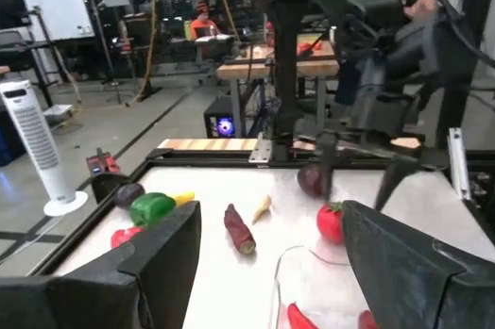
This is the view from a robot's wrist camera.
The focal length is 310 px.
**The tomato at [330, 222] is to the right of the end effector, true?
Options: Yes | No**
Yes

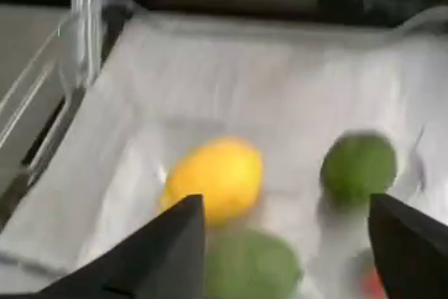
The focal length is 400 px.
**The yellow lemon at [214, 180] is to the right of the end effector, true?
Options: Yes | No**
No

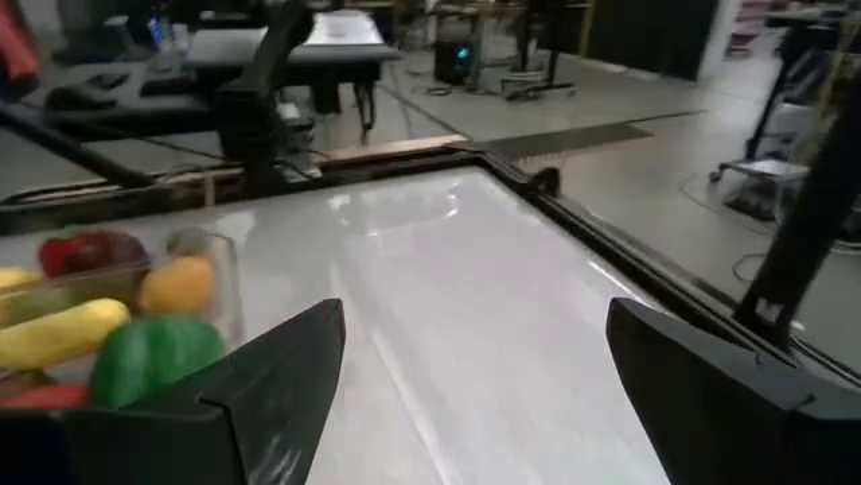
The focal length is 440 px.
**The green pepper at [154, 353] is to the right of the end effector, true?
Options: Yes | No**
No

